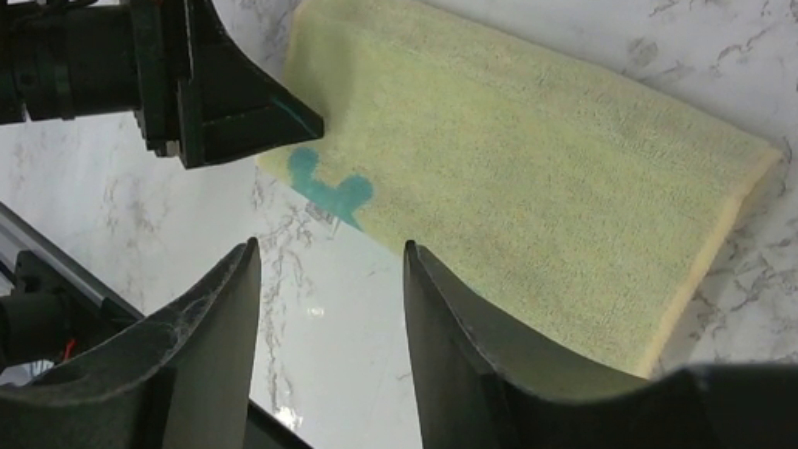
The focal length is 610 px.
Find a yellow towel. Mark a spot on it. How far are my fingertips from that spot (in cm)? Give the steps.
Where the fingertips would meet: pixel (329, 257), depth: about 14.9 cm
Yellow towel: pixel (579, 194), depth: about 27.3 cm
Ahead = object depth - fingertip depth = 27.3 - 14.9 = 12.4 cm
Right of the fingertips: about 11.1 cm
Down from the fingertips: about -1.1 cm
Distance = sqrt(ahead^2 + right^2 + down^2) = sqrt(12.4^2 + 11.1^2 + (-1.1)^2) = 16.7 cm
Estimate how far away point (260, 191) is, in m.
0.423
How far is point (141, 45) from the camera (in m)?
0.289
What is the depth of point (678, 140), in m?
0.248
